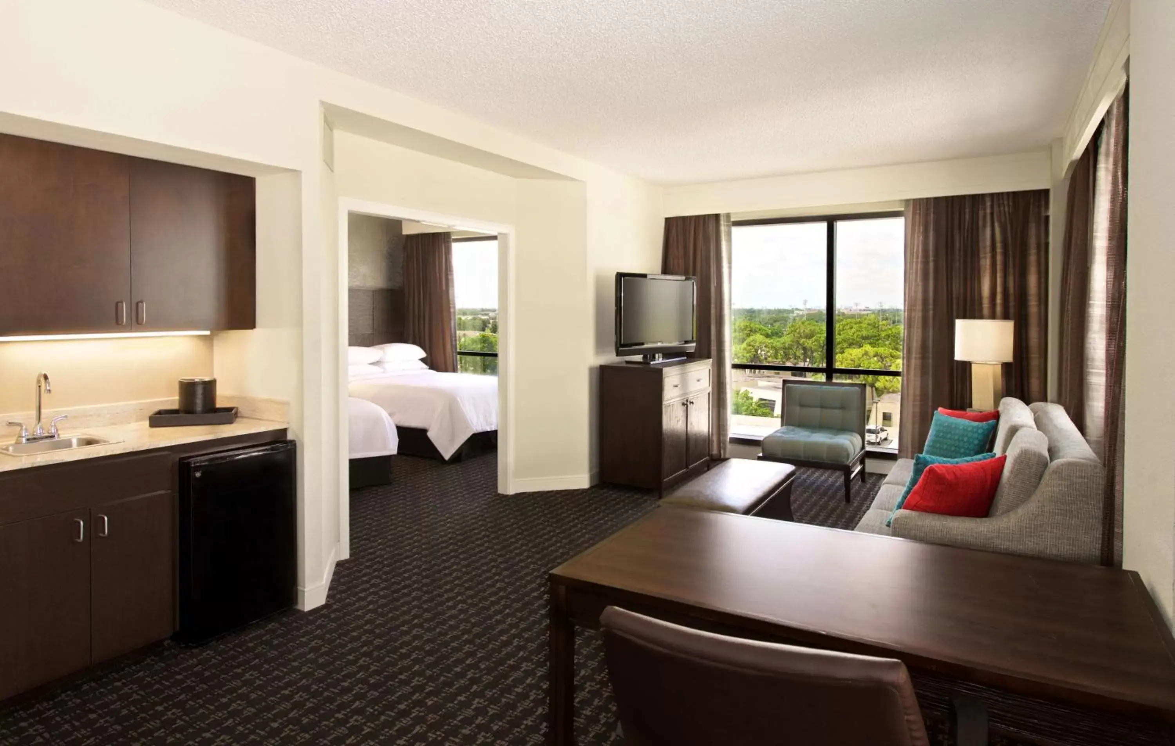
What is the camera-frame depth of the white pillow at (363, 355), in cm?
753.9
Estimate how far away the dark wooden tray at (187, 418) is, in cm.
319.1
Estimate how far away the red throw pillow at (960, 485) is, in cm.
257.8
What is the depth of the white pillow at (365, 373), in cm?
729.3
